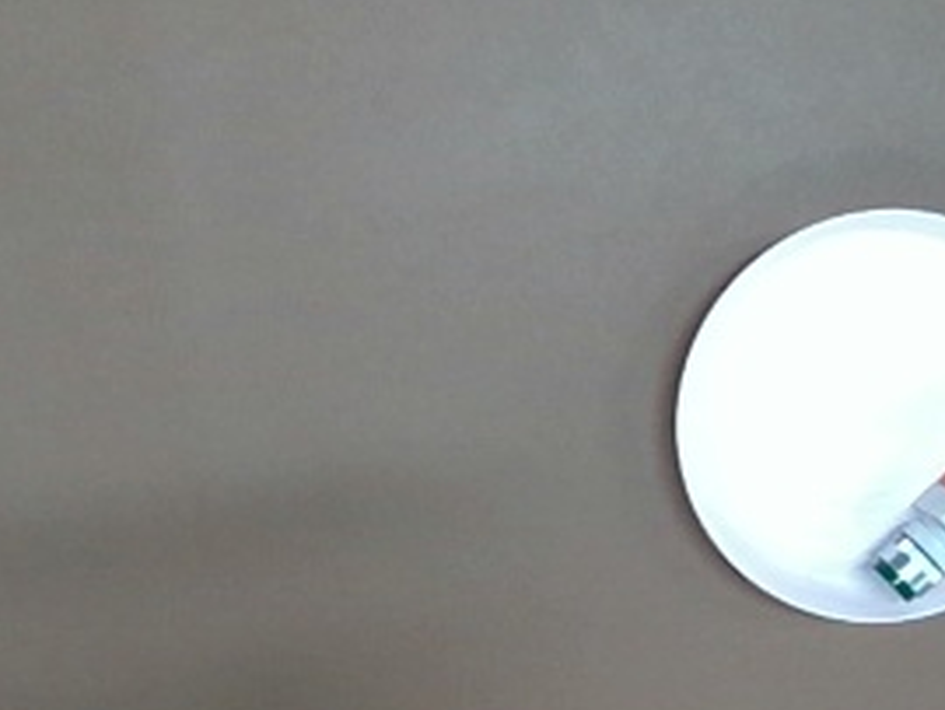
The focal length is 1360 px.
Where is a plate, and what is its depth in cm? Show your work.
Position in the image: (890, 344)
Opposite edges: (883, 211), (883, 620)
Size in pixels = 620 - 211 = 409 px
True size ≈ 18.3 cm
Depth = focal length · true size / size in pixels = 1360 · 18.3 / 409 = 60.9 cm
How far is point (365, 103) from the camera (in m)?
0.598
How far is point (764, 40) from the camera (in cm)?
59.1
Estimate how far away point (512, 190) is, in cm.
60.3
